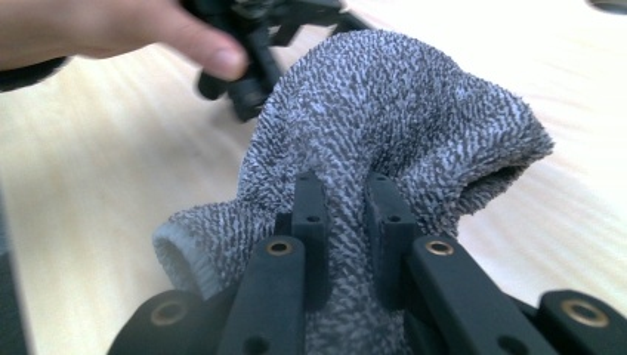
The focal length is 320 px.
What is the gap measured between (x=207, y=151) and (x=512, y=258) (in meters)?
0.23

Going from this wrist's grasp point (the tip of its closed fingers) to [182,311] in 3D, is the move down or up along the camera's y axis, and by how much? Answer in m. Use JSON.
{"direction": "down", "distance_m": 0.017}

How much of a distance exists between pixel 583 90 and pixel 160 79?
37.3 centimetres

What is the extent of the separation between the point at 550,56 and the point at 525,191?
5.33 inches

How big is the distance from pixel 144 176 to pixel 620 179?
1.083ft

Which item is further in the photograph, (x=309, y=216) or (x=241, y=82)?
(x=241, y=82)

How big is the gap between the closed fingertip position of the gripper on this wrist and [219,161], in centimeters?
16.7

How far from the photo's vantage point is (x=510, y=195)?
19.9 cm

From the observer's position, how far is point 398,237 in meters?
0.07

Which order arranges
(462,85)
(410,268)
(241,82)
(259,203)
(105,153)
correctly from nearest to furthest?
(410,268) → (259,203) → (462,85) → (241,82) → (105,153)

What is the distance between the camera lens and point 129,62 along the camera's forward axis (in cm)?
36.3

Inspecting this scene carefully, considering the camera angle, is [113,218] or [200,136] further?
[200,136]

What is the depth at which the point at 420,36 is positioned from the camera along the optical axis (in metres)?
0.30

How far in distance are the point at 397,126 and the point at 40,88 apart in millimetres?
434

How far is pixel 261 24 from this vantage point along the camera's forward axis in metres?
0.19

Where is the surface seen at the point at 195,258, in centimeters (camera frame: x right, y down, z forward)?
(-3.1, 2.1, 8.4)

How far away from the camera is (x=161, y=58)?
0.36m

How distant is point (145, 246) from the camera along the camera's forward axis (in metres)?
0.22

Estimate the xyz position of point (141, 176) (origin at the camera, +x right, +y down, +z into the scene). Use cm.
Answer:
(-14.0, 0.0, 26.1)

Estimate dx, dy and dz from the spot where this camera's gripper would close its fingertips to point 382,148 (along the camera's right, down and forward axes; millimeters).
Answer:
(13, -16, -10)

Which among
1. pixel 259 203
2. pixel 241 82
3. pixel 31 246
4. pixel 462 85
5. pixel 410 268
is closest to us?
pixel 410 268

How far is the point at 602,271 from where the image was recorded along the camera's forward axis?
0.549 feet

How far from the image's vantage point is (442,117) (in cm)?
11.7

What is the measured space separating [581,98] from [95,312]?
0.36 meters

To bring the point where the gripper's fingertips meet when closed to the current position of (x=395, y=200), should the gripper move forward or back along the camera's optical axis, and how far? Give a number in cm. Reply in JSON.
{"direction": "back", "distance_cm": 3.3}

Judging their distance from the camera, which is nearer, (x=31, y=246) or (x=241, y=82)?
(x=241, y=82)

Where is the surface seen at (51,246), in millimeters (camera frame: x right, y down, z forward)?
(-195, 52, 237)
